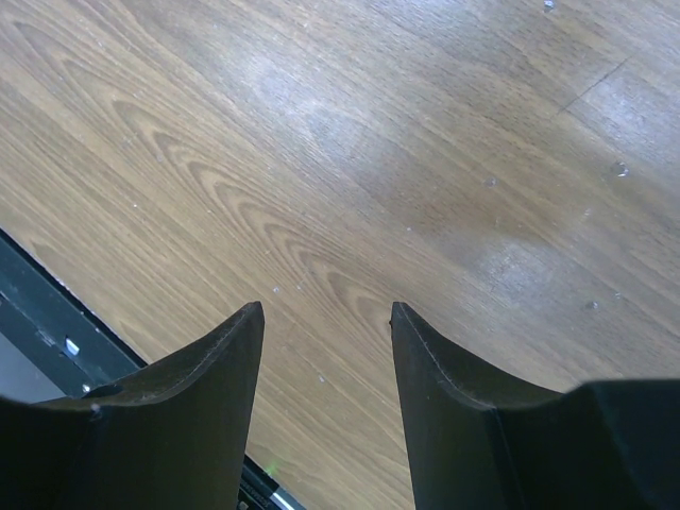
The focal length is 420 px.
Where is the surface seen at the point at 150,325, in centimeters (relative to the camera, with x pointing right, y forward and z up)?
(-15.2, 32.7, -5.4)

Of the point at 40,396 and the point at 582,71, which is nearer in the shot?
the point at 582,71

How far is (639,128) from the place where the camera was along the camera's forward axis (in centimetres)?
15.4

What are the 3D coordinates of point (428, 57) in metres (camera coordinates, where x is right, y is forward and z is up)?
(0.036, 0.176, 0.085)

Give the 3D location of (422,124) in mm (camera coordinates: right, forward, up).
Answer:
(36, 186, 59)

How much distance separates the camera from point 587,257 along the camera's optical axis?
17.8cm

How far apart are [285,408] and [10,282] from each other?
1.015 feet

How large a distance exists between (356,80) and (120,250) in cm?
22.1

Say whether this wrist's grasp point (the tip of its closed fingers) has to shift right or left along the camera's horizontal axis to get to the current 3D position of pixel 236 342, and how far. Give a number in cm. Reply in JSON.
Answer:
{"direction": "left", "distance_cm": 2.2}

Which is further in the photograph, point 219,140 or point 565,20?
point 219,140

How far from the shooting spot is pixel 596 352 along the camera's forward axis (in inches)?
7.50

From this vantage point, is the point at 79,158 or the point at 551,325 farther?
the point at 79,158

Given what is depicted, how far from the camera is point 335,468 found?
29.7 centimetres

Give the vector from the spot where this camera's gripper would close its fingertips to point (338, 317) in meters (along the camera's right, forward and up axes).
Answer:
(0.003, 0.097, -0.016)

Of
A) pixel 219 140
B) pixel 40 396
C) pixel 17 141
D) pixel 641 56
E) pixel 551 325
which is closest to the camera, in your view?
pixel 641 56

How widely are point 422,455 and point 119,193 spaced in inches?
10.75

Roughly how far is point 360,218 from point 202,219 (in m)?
0.108

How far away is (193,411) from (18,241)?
0.385 metres

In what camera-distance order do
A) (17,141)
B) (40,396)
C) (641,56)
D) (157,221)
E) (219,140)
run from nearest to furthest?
(641,56), (219,140), (157,221), (17,141), (40,396)

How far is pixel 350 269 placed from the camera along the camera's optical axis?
23.0 cm

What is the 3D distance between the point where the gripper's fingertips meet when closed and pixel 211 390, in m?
0.063

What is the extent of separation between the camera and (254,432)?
0.321 m

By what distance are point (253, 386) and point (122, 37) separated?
22.1 cm

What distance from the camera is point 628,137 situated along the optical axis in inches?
6.18

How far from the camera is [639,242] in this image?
16.8 centimetres

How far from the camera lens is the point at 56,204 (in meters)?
0.321

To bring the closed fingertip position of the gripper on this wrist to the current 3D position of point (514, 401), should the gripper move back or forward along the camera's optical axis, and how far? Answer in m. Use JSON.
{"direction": "back", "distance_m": 0.085}
